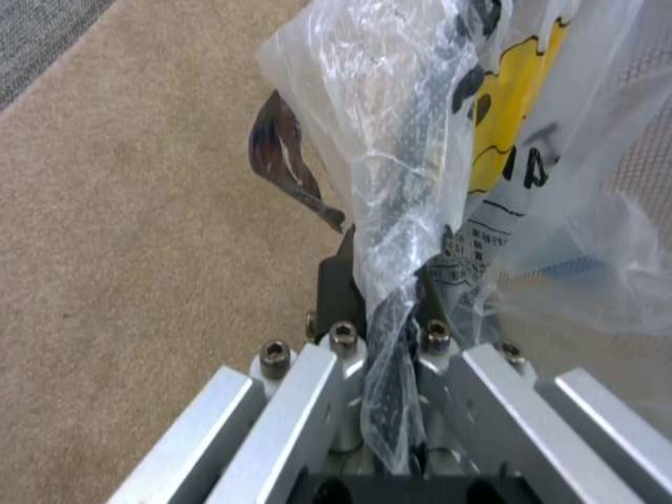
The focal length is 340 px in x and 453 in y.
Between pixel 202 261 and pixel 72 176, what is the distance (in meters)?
0.16

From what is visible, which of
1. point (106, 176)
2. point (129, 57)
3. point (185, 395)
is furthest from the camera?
point (129, 57)

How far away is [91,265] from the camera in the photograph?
358 millimetres

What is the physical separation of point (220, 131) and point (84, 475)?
310 mm

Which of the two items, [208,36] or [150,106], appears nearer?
[150,106]

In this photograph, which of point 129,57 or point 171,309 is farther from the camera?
point 129,57

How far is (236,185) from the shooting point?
42.3 centimetres

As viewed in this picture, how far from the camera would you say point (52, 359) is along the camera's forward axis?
32.7cm

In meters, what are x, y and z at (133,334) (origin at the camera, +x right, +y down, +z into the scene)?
(-0.208, 0.063, 0.350)

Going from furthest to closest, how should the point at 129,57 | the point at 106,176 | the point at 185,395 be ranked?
the point at 129,57 → the point at 106,176 → the point at 185,395

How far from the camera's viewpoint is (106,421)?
32.4 cm

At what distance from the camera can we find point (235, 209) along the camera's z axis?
414 millimetres

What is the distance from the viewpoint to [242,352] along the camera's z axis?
1.217ft

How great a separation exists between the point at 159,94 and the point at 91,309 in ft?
0.70

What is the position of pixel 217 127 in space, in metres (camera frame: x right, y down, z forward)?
(-0.152, -0.122, 0.438)

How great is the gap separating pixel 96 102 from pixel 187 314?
229mm

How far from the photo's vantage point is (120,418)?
32.8 centimetres

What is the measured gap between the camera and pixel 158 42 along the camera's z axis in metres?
0.45

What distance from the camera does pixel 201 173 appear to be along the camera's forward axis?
0.42 m

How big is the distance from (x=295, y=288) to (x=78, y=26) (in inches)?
14.91

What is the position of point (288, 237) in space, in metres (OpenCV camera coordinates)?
(-0.057, -0.015, 0.421)

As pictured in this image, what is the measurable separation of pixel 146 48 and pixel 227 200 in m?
0.20

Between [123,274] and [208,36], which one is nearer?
[123,274]
